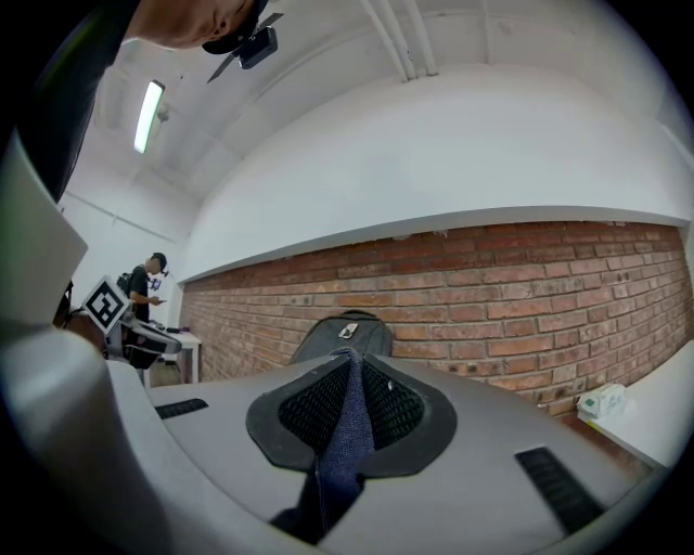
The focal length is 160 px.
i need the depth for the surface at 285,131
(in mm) 1243mm.
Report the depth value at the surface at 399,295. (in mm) 568mm.
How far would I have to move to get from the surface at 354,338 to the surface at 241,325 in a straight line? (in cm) 90.4cm.
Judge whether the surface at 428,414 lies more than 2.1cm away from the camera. Yes.
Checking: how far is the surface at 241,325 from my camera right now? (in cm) 94.1cm.
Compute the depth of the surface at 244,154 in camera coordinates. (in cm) 170.6cm.
